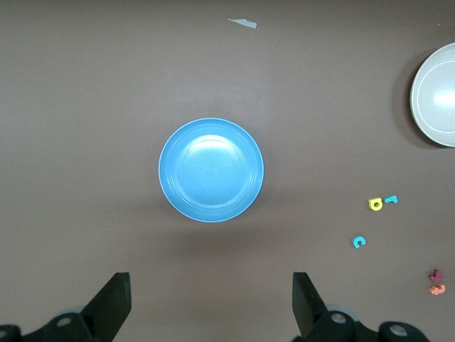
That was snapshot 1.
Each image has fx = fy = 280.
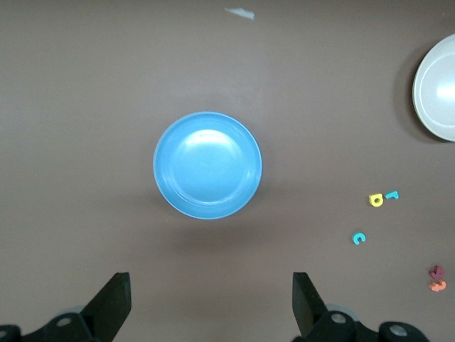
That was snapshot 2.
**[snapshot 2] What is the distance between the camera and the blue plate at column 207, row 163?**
20.6 inches

